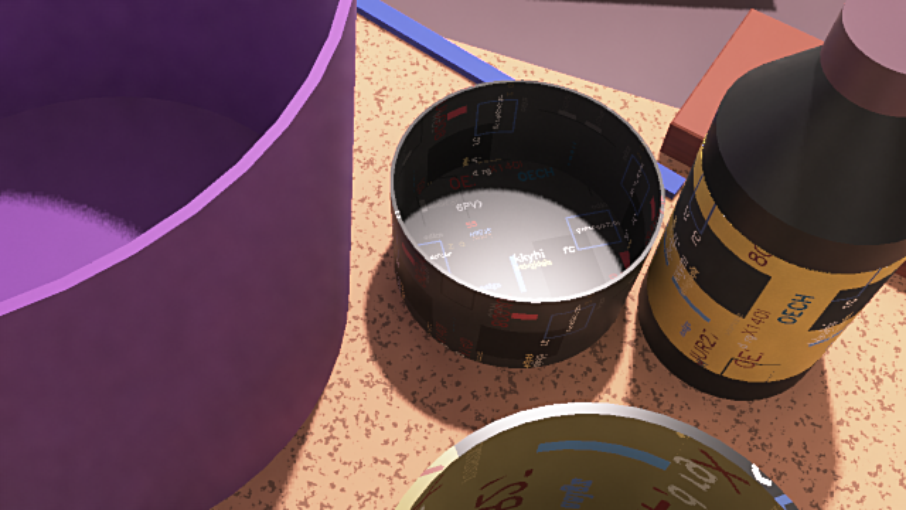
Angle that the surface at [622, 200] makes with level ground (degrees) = 88
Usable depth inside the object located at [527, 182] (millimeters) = 40
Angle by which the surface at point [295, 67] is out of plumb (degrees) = 3
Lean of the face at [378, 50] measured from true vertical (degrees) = 90
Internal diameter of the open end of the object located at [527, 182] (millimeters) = 84
